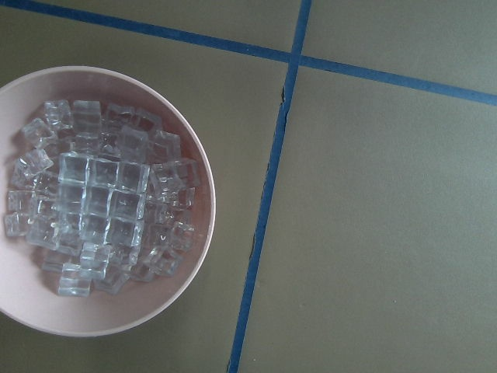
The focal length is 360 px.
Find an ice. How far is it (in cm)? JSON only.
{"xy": [73, 284], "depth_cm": 31.2}
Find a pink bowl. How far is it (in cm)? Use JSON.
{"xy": [29, 301], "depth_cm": 28.9}
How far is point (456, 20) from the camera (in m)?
0.36
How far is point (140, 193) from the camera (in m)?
0.31
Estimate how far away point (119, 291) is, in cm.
31.7
